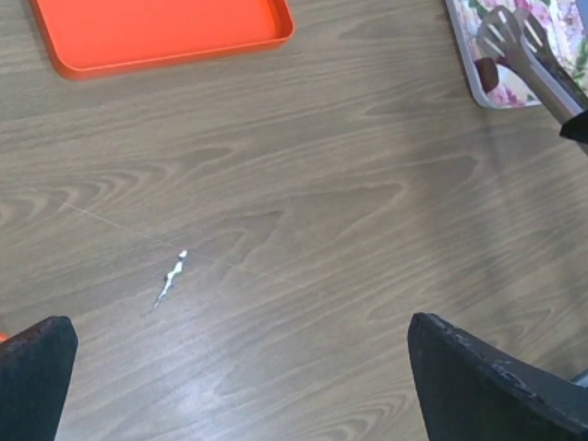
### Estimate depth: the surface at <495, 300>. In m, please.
The surface at <495, 300> sits about 0.582m away.

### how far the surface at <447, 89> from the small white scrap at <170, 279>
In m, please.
approx 0.356m

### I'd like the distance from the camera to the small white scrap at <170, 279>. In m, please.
That's 0.407m.

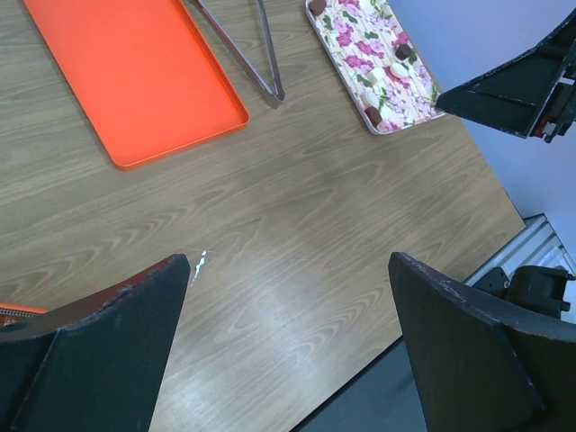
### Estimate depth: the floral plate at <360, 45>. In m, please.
The floral plate at <360, 45> sits about 0.676m away.

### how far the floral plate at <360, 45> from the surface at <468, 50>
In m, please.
approx 0.241m

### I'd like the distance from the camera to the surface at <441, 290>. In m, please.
That's 0.099m.

